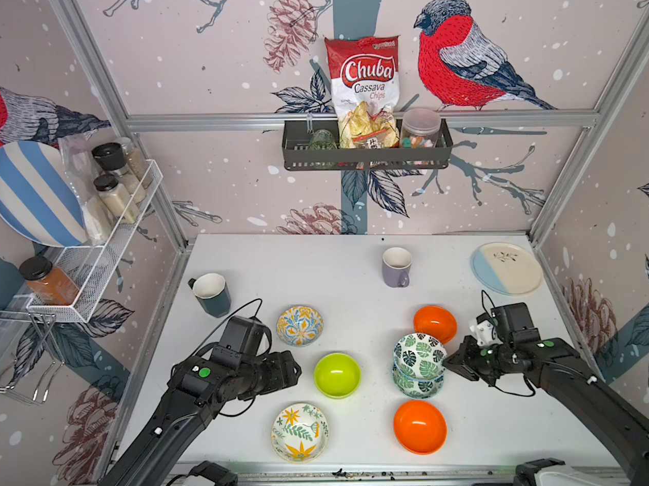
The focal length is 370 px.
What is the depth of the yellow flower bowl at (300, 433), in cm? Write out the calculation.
Endpoints: (274, 420), (325, 446)
Actual size ≈ 12.1 cm
Apparent size = √((325 - 274)² + (446 - 420)²) = 57 px
Depth = focal length · actual size / apparent size = 370 · 12.1 / 57 = 78.5 cm
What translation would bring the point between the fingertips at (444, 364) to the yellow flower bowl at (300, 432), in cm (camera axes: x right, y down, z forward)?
-32.1, 15.1, -0.7
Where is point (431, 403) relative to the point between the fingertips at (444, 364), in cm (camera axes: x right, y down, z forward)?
-2.2, 9.6, 2.3
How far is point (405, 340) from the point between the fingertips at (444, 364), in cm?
10.2
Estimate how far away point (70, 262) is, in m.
0.73
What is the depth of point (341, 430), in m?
0.85
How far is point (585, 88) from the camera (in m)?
0.91
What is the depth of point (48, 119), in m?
0.74
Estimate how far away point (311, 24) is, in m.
0.82
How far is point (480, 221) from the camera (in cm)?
126.3
